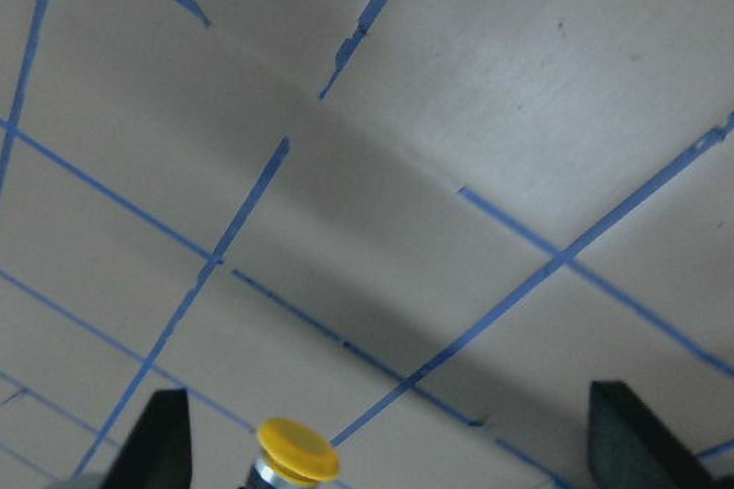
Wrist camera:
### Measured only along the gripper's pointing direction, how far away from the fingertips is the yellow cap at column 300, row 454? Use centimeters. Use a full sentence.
The fingertips would draw even with the yellow cap at column 300, row 454 after a forward move of 20 cm.

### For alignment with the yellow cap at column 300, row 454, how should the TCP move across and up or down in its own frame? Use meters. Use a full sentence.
To center the yellow cap at column 300, row 454 on the tool axis, the gripper moves 0.03 m to the left and 0.13 m down.

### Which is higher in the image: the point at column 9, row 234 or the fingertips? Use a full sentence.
The point at column 9, row 234 is higher in the image.

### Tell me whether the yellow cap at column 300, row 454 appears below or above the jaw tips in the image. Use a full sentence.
In the image, the yellow cap at column 300, row 454 is below the jaw tips.

